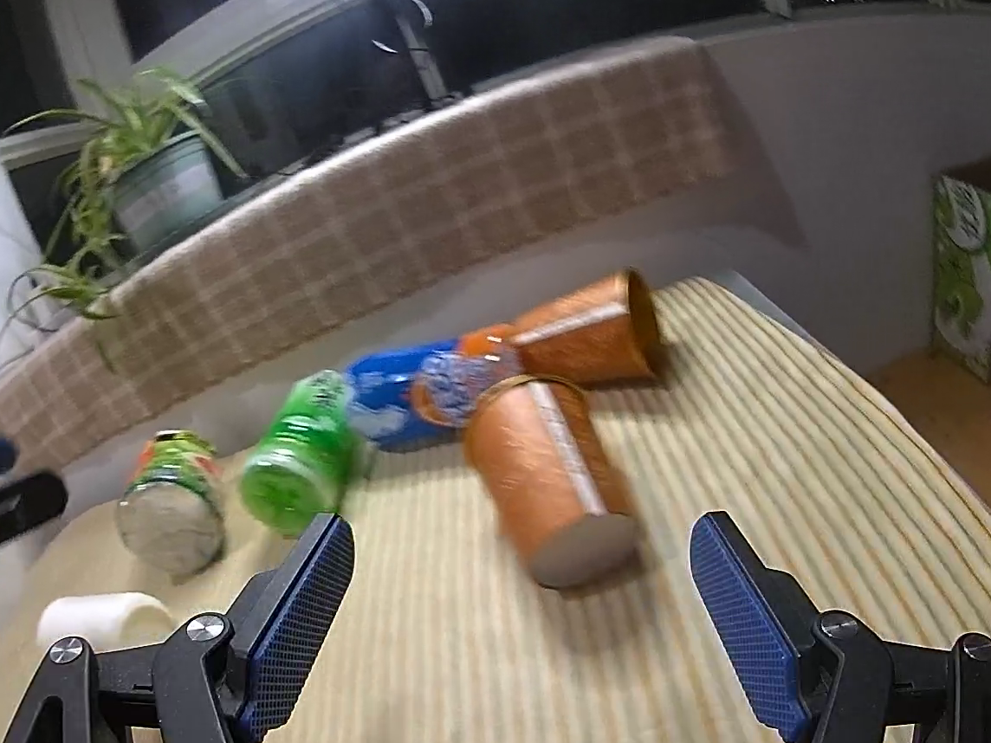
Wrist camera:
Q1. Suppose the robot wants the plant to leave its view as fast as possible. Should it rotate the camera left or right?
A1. right

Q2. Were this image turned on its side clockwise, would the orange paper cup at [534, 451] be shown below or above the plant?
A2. below

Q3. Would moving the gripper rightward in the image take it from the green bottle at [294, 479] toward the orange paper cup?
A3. yes

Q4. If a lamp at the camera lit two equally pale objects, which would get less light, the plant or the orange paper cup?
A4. the plant

